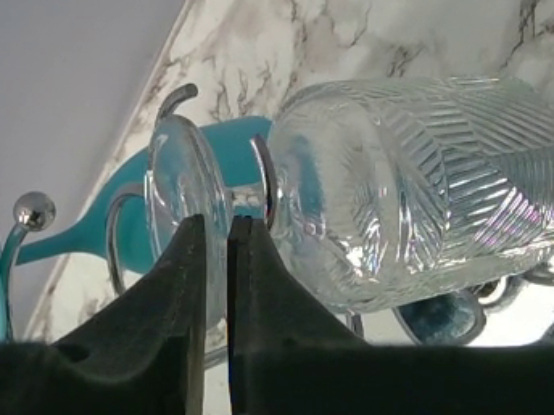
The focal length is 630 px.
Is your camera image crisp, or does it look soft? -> The image looks somewhat soft and low in resolution, with fine details slightly blurred.
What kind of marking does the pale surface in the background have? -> It has irregular dark veins, like marble.
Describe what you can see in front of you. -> Dark gripper fingers reach in from the bottom edge towards a clear glass object lying in view, with a rounded body and a flat disc-like part. Curved shiny metal pieces and a teal object are around and behind it. The background has a pale marbled surface and a plain grey area.
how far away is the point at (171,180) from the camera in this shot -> 7.1 inches.
